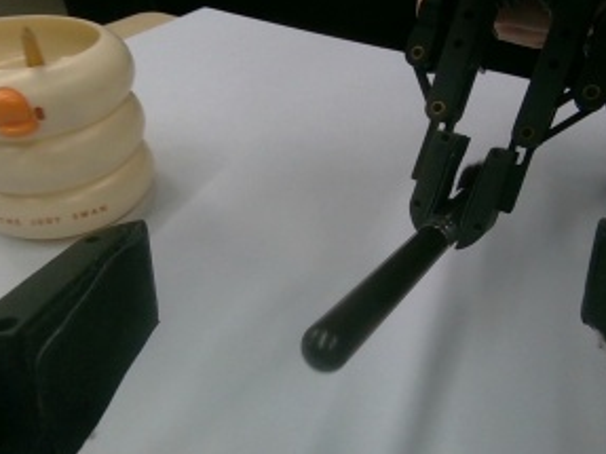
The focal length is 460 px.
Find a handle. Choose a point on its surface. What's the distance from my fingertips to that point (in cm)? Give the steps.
Where the fingertips would meet: at (360, 238), depth ≈ 11.4 cm
Handle: at (370, 300), depth ≈ 12.1 cm
Forward = object depth - fingertip depth = 12.1 - 11.4 = 0.7 cm
Right of the fingertips ≈ 0.3 cm
Down from the fingertips ≈ 1.7 cm
Straight-line distance = sqrt(forward^2 + right^2 + down^2) = sqrt(0.7^2 + 0.3^2 + 1.7^2) = 1.9 cm
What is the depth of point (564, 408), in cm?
20.0
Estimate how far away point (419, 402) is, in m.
0.199
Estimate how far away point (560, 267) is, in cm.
27.0
